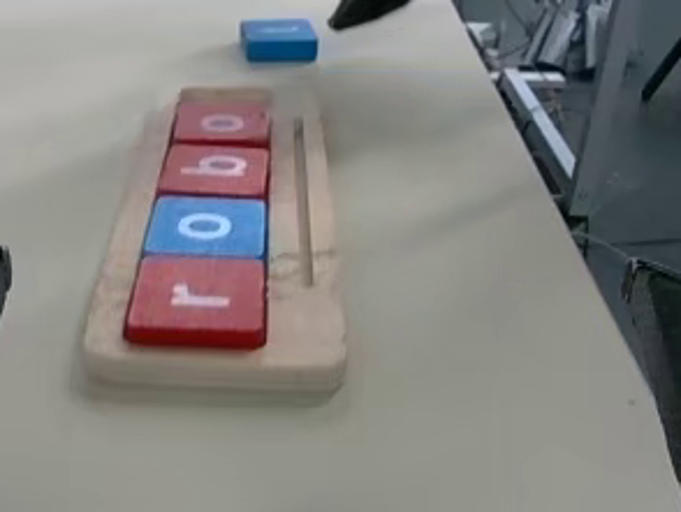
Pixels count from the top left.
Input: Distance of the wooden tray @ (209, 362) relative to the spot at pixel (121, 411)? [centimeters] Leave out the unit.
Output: 2.1
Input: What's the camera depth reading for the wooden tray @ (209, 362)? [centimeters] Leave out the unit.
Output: 19.2
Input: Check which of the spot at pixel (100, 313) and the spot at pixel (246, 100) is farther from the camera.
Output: spot at pixel (246, 100)
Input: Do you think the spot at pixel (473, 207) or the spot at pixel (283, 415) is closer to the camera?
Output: spot at pixel (283, 415)
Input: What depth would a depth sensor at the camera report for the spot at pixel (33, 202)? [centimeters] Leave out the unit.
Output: 25.5
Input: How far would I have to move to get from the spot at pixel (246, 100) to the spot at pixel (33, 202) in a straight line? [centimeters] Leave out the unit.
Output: 8.4
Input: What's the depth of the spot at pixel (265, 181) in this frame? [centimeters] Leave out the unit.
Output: 25.3
